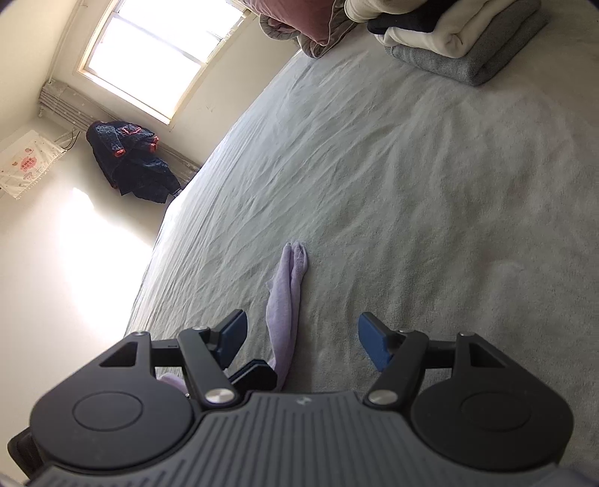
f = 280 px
1. Locate the dark jacket and estimate the distance from the camera (m).
(131,161), 2.183 metres
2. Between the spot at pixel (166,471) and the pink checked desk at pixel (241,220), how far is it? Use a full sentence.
I can't spot any pink checked desk.
